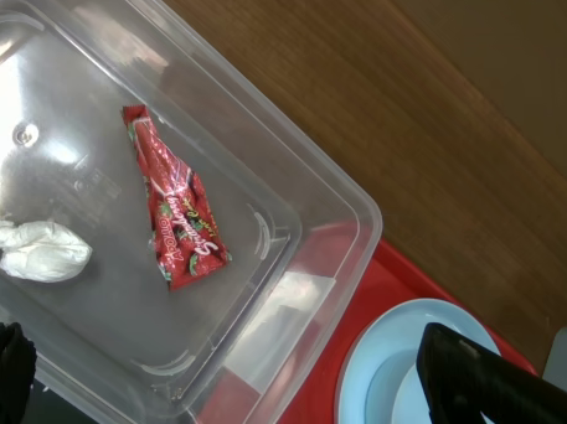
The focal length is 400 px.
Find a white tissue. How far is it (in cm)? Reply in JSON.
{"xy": [45, 252], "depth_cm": 24.6}
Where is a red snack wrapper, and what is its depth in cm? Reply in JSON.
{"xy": [191, 251], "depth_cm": 29.6}
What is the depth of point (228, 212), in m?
0.32
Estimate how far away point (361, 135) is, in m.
0.39
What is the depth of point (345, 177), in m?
0.24
